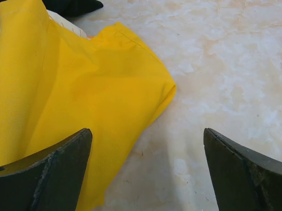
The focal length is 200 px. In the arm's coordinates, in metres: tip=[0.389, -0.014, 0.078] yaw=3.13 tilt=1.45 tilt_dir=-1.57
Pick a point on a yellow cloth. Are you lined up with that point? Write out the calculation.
Yellow cloth: pixel (65, 85)
Where the gripper would land if it went straight down: (150, 159)
Error right in the picture ≈ -0.074 m
Error up in the picture ≈ 0.048 m
Picture right, in the arm's axes = (cos(yaw), sin(yaw)) = (cos(3.13), sin(3.13)) = (-1.000, 0.012)
Picture up, in the arm's axes = (-sin(yaw), cos(yaw)) = (-0.012, -1.000)
Move = error right * picture right + error up * picture up = -0.074 * (-1.000, 0.012) + 0.048 * (-0.012, -1.000) = (0.073, -0.049) m
New position = tip + move = (0.389, -0.014) + (0.073, -0.049) = (0.462, -0.063) m
Length of the move = sqrt(0.073^2 + (-0.049)^2) = 0.088 m
Lined up (within 0.02 m)? 0.088 >= 0.02, so no
